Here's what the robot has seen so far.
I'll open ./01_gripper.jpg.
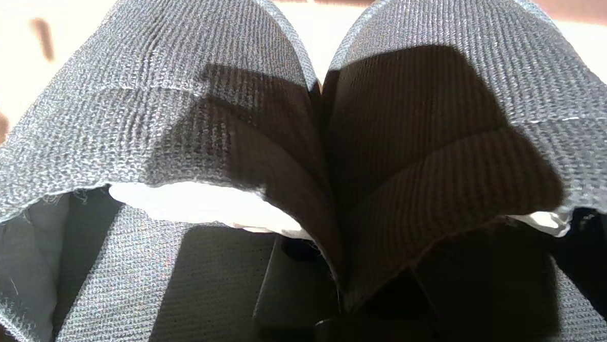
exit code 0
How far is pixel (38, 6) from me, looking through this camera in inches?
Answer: I'd estimate 13.3 inches.
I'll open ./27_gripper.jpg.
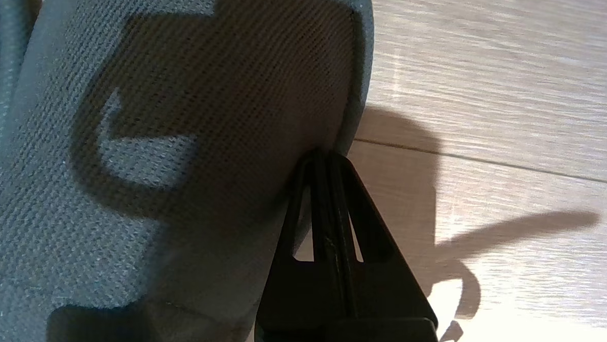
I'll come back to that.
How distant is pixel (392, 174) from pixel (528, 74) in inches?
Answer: roughly 2.6 inches
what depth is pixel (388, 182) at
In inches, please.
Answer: Its depth is about 4.9 inches.
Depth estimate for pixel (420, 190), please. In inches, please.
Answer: About 5.0 inches from the camera.
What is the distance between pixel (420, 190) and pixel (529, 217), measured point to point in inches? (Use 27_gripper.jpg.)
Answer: Around 2.0 inches, point to point.
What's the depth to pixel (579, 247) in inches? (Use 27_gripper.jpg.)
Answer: About 5.6 inches.
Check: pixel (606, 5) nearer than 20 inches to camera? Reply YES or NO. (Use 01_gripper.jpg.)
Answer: YES
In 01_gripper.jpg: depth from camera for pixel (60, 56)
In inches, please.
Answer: Maybe 14.1 inches.
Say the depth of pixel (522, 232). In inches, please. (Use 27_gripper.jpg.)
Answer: About 5.4 inches from the camera.
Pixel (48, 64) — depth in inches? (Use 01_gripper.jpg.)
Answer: I'd say 14.2 inches.
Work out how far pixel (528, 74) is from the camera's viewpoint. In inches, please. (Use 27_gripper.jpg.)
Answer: Pixel (528, 74) sits about 5.0 inches away.
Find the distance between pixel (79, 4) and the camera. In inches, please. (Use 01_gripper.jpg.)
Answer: Roughly 13.2 inches.
